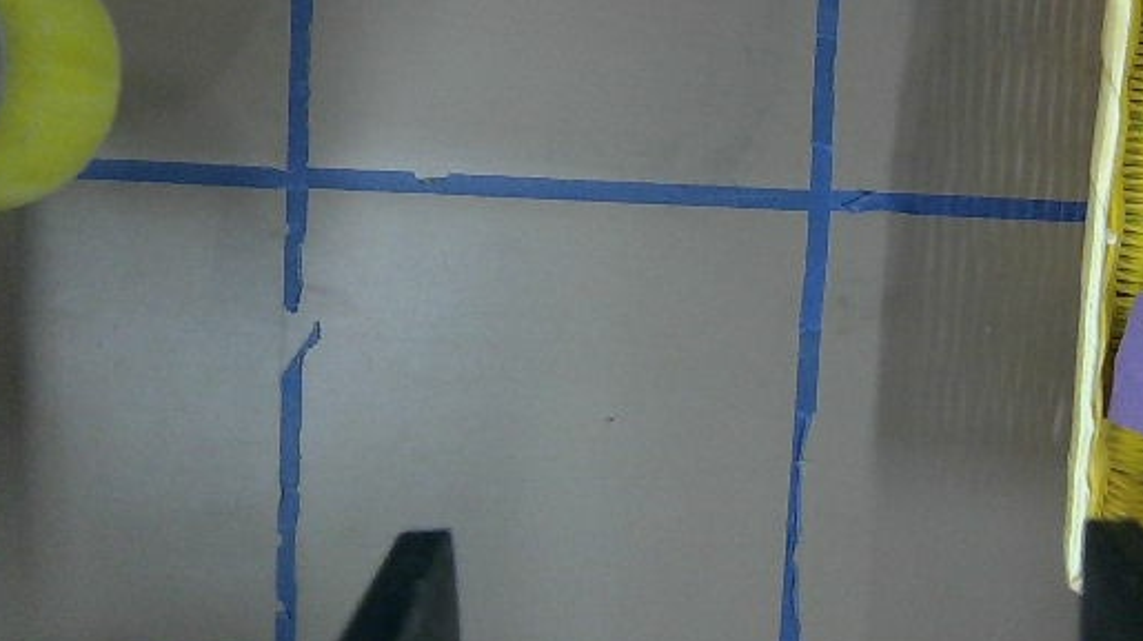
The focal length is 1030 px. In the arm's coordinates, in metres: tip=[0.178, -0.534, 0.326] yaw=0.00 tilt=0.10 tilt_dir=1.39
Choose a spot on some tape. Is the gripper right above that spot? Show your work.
Tape: at (43, 32)
Going straight down, the gripper lands at: (707, 295)
Gap right in the picture ≈ -0.239 m
Gap up in the picture ≈ 0.113 m
Picture right, in the arm's axes = (cos(yaw), sin(yaw)) = (cos(0.00), sin(0.00)) = (1.000, 0.000)
Picture up, in the arm's axes = (-sin(yaw), cos(yaw)) = (0.000, 1.000)
Move = gap right × picture right + gap up × picture up = -0.239 × (1.000, 0.000) + 0.113 × (0.000, 1.000) = (-0.239, 0.113) m
Target = tip + move = (0.178, -0.534) + (-0.239, 0.113) = (-0.061, -0.421) m
Distance to move = √((-0.239)² + 0.113²) = 0.264 m
Lined up (within 0.02 m)? 0.264 ≥ 0.02, so no
